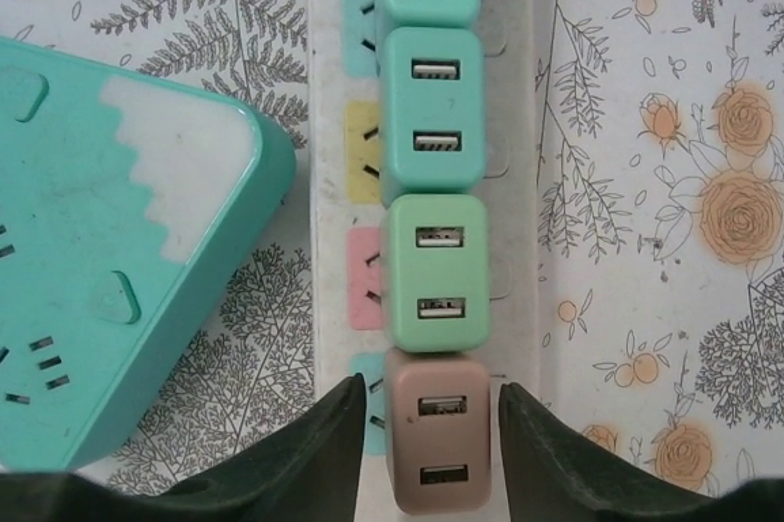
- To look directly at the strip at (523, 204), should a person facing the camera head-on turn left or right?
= left
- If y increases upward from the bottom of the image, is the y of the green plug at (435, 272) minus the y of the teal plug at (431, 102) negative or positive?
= negative
